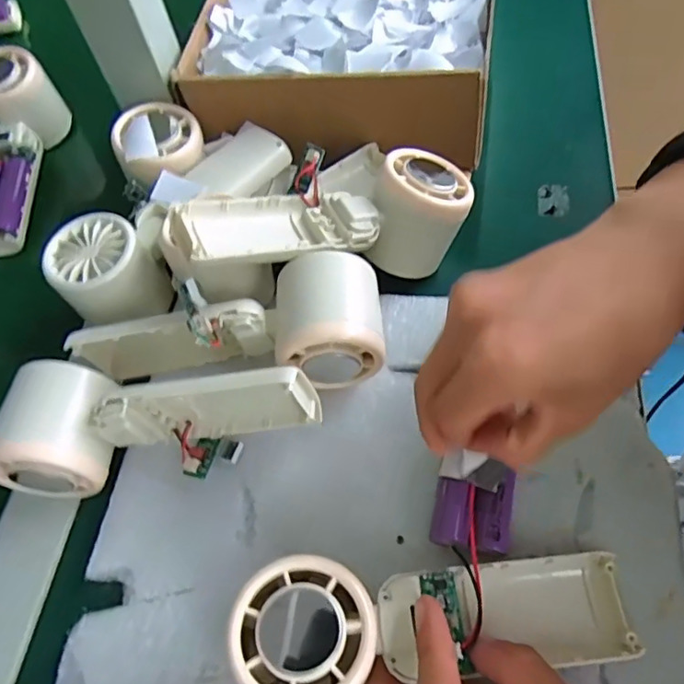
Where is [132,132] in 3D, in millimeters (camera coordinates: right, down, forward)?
(-133, -133, 378)

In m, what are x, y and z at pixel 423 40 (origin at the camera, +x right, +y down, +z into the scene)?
(0.055, -0.196, 0.385)

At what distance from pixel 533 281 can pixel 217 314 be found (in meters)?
0.161

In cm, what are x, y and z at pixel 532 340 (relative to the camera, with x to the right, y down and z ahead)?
(6.5, 0.0, 19.0)

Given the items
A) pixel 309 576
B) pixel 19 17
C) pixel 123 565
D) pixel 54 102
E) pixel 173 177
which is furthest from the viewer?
pixel 19 17

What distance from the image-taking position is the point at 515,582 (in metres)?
0.244

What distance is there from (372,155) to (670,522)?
0.288 meters

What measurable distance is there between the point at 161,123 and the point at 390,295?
193 millimetres

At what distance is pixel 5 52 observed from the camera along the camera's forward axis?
453 millimetres

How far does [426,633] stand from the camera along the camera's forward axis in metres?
0.206

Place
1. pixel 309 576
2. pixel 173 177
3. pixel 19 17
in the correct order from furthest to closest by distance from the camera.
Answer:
1. pixel 19 17
2. pixel 173 177
3. pixel 309 576

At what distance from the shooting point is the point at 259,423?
287mm

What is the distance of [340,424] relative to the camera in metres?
0.300

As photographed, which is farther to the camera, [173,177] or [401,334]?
[173,177]

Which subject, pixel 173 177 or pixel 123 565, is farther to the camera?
pixel 173 177

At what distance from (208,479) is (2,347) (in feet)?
1.824

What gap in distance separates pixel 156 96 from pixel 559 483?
350 millimetres

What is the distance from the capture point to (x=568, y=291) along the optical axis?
198mm

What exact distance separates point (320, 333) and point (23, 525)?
0.627 ft

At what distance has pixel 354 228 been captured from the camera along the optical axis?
12.24 inches

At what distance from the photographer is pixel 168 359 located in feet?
1.101

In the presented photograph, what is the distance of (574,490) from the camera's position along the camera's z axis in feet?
0.868

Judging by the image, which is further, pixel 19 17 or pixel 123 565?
pixel 19 17
